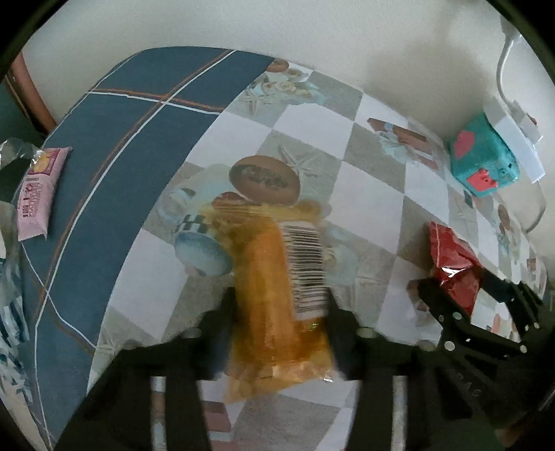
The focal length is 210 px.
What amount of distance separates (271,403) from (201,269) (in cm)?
9.9

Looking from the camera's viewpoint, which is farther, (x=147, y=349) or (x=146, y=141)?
(x=146, y=141)

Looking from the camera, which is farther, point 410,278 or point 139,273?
point 410,278

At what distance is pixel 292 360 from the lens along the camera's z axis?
0.086 m

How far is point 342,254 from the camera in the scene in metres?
0.141

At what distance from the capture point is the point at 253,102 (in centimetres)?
17.2

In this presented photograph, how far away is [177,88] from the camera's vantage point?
173mm

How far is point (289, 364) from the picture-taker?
8.7cm

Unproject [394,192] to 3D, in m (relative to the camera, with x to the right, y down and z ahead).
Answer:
(0.105, -0.041, 0.165)

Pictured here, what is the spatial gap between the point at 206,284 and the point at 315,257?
6.9 centimetres

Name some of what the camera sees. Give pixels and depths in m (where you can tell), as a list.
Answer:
- orange snack bag (277, 295): 0.089 m
- pink snack packet (36, 197)
- red bag (451, 260): 0.112 m

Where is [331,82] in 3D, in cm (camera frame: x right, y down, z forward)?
(6.5, -18.5, 19.6)

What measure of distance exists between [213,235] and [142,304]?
6.8 cm

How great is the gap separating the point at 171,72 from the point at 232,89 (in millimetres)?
104

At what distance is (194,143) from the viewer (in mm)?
152

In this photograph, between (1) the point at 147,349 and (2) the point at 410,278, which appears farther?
(2) the point at 410,278

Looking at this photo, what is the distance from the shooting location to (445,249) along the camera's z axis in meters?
0.119

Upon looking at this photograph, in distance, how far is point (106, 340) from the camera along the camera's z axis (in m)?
0.102
